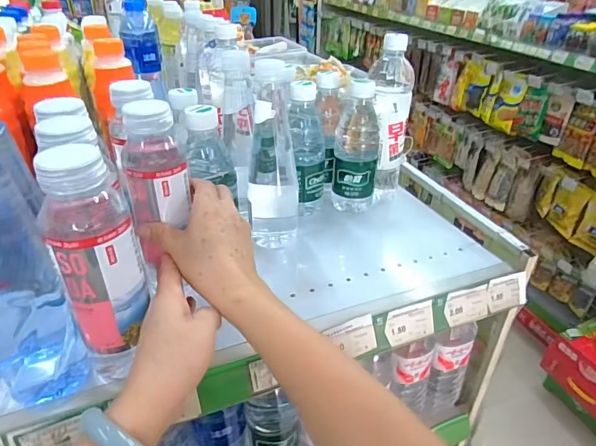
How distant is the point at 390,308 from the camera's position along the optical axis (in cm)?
42.9

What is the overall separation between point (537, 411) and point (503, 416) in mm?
205

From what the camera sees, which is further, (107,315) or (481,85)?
(481,85)

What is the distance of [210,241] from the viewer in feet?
1.124

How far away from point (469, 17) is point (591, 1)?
0.473m

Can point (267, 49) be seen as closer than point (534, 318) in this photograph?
Yes

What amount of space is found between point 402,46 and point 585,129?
137.4 centimetres

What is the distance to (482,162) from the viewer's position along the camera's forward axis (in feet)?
6.807

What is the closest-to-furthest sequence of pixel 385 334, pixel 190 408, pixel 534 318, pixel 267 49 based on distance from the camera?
pixel 190 408, pixel 385 334, pixel 267 49, pixel 534 318

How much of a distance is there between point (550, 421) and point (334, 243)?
6.092ft

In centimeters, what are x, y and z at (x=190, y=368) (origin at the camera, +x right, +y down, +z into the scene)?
(-7.3, 9.9, 28.6)

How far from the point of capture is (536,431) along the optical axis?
1.887 m

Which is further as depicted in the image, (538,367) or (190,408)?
(538,367)

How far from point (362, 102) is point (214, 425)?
42.0 centimetres

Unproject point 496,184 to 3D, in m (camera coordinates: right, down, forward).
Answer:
(0.936, -0.182, 1.988)

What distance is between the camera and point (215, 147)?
0.443 metres

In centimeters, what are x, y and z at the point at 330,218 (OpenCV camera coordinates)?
(4.5, -0.6, 59.0)

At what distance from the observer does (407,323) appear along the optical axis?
1.437 feet

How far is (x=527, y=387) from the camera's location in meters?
1.914

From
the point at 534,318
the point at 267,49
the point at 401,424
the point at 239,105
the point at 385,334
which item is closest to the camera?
the point at 401,424

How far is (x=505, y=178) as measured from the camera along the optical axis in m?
1.925

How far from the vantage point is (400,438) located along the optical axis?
283 millimetres

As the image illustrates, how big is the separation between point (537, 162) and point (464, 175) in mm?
423
